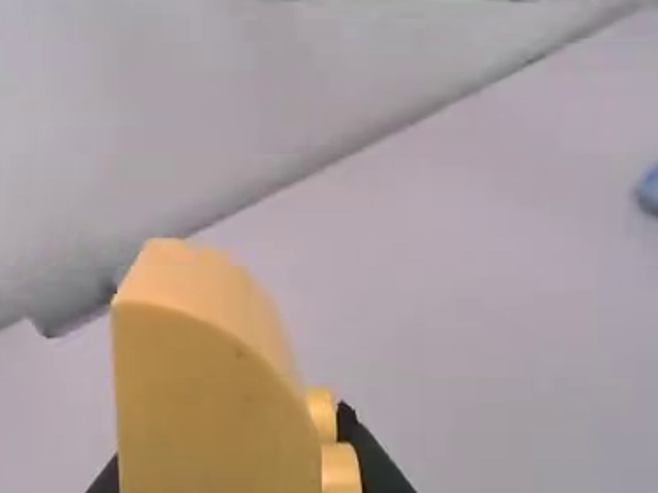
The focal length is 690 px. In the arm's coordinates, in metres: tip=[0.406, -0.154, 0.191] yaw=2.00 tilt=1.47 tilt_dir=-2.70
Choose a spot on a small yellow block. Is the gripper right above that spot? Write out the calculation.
Small yellow block: at (203, 439)
Going straight down, the gripper lands at: (247, 464)
Error right in the picture ≈ -0.002 m
Error up in the picture ≈ -0.019 m, after correcting for the viewing angle (in raw pixels, the point is above the landing spot)
Picture right, in the arm's axes = (cos(yaw), sin(yaw)) = (cos(2.00), sin(2.00)) = (-0.416, 0.909)
Picture up, in the arm's axes = (-sin(yaw), cos(yaw)) = (-0.909, -0.416)
Move = error right × picture right + error up × picture up = -0.002 × (-0.416, 0.909) + (-0.019) × (-0.909, -0.416) = (0.018, 0.006) m
Target = tip + move = (0.406, -0.154) + (0.018, 0.006) = (0.424, -0.148) m
Distance to move = √(0.018² + 0.006²) = 0.019 m
Lined up (within 0.02 m)? 0.019 < 0.02, so yes
